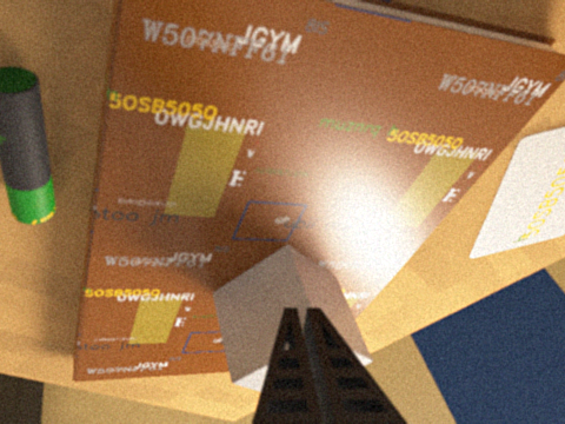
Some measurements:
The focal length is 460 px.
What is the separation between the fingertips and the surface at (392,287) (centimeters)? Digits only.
12.7
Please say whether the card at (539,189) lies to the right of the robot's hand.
yes
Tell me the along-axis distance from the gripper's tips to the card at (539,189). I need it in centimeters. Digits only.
7.5
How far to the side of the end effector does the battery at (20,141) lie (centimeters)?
8.3 to the left
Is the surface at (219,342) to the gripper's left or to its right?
left
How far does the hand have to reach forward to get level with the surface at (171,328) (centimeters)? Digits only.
4.1
